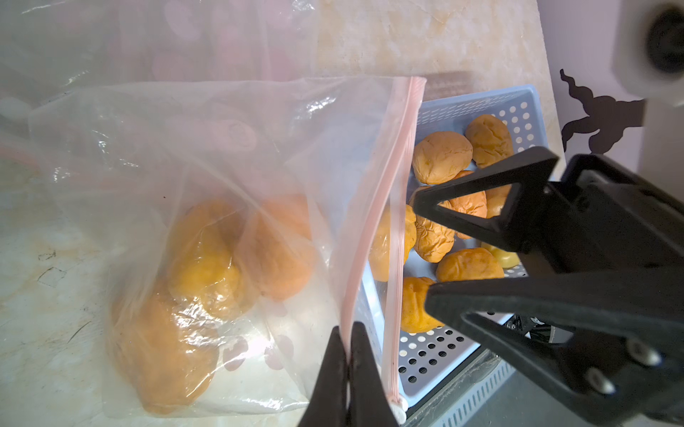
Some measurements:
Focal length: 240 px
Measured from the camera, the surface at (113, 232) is 19.5 centimeters away.
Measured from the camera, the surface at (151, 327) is 16.5 centimeters away.
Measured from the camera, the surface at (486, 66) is 42.6 centimeters away.
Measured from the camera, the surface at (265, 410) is 23.8 centimeters away.
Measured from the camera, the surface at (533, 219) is 15.1 centimeters away.
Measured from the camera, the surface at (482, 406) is 37.4 centimeters away.
